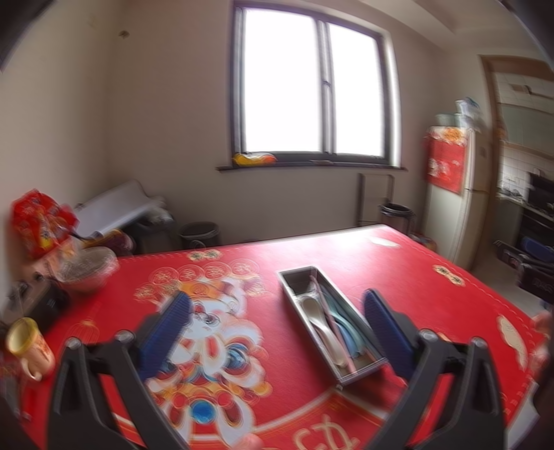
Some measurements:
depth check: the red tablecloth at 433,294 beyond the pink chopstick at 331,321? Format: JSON {"answer": true}
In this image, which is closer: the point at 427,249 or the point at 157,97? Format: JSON {"answer": "point at 427,249"}
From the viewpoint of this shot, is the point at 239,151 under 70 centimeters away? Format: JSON {"answer": false}
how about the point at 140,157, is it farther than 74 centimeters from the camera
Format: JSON {"answer": true}
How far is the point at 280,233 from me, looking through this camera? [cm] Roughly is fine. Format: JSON {"answer_cm": 148}
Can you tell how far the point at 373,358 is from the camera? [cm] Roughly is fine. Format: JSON {"answer_cm": 26}
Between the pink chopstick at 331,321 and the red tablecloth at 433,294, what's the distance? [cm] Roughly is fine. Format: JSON {"answer_cm": 28}
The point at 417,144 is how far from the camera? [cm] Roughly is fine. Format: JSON {"answer_cm": 155}
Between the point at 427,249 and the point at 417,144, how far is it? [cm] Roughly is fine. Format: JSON {"answer_cm": 152}
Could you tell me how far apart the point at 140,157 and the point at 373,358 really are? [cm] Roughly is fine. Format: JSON {"answer_cm": 144}
